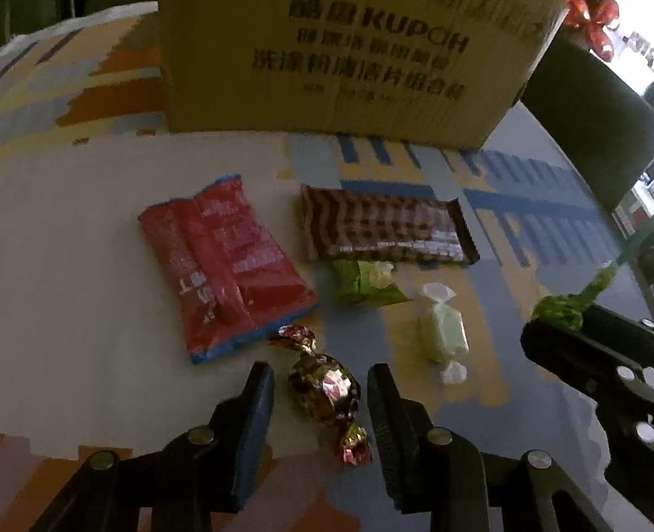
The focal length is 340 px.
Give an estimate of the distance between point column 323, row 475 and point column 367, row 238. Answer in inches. 4.3
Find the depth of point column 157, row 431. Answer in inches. 4.1
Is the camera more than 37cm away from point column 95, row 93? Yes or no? no
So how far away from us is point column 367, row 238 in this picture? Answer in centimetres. 16.3
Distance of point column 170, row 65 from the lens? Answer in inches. 5.9
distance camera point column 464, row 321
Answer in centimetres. 15.9
